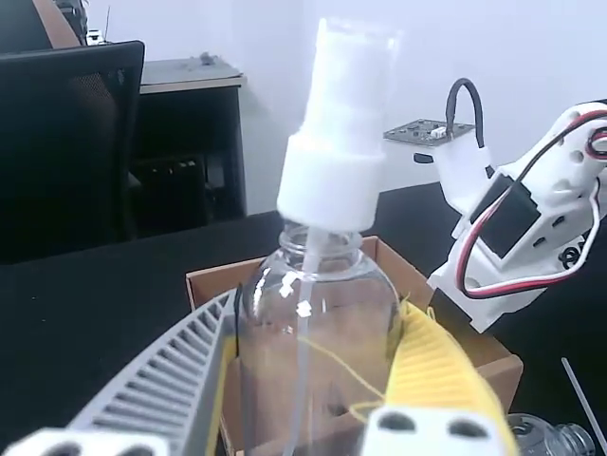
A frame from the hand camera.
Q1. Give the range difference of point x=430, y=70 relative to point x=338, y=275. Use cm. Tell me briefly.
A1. Looks like 81.7 cm.

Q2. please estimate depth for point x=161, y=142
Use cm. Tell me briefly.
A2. About 156.3 cm from the camera.

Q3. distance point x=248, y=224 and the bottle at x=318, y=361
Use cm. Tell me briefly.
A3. roughly 42.8 cm

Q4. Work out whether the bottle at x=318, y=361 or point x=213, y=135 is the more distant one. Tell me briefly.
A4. Point x=213, y=135 is more distant.

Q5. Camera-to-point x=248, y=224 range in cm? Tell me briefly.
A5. Roughly 52.2 cm from the viewpoint.

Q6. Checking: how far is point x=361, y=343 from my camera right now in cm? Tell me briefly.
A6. Roughly 10.1 cm from the viewpoint.

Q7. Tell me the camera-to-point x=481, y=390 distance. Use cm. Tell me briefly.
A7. Roughly 8.7 cm from the viewpoint.

